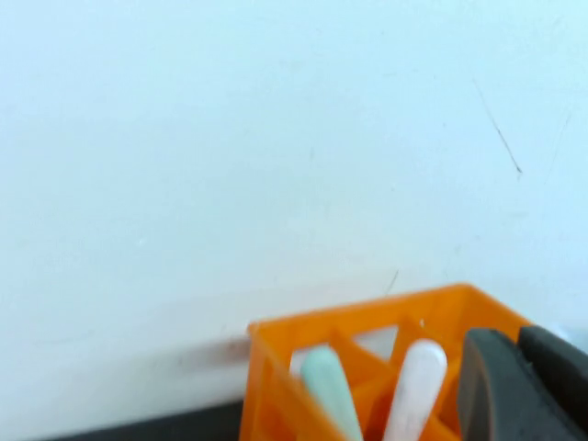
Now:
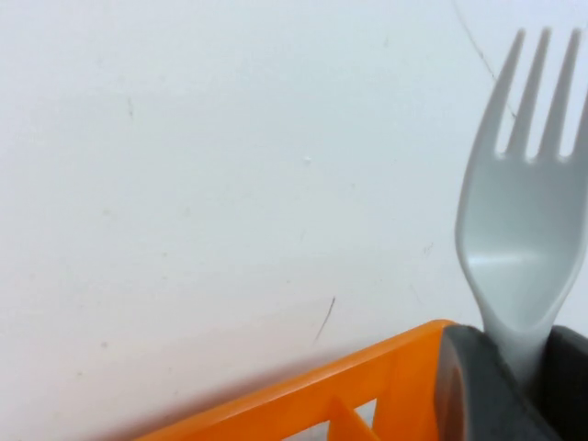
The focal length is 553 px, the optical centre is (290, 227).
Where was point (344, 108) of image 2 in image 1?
[415, 156]
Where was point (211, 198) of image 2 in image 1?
[338, 202]
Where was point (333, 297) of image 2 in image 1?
[396, 270]
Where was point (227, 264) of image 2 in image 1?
[340, 240]
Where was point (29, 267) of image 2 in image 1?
[248, 230]
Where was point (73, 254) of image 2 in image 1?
[268, 225]
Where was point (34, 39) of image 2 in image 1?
[274, 117]
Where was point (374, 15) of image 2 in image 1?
[437, 107]
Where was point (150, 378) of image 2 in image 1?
[289, 304]
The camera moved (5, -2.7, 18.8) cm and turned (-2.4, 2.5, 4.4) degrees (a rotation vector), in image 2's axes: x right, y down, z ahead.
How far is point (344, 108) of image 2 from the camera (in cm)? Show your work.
Same point in image 1: (415, 156)
Lens distortion: small
Corrected for the turn = (415, 156) rotated by (2.4, -2.5, -4.4) degrees = (384, 125)
Parallax in x = 384 - 344 = 40 px
Pixels from centre = 384 - 290 = 94 px
Depth = (focal length * move right - pixels from centre * move ahead) / parallax = (553 * 5 - 94 * 18.8) / 40 = (2765 - 1767.2) / 40 = 997.8 / 40 = 24.9 cm
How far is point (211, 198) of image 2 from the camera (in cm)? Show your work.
Same point in image 1: (338, 202)
Lens distortion: small
Corrected for the turn = (338, 202) rotated by (2.4, -2.5, -4.4) degrees = (311, 176)
Parallax in x = 311 - 211 = 100 px
Pixels from centre = 311 - 290 = 21 px
Depth = (focal length * move right - pixels from centre * move ahead) / parallax = (553 * 5 - 21 * 18.8) / 100 = (2765 - 394.8) / 100 = 2370.2 / 100 = 23.7 cm
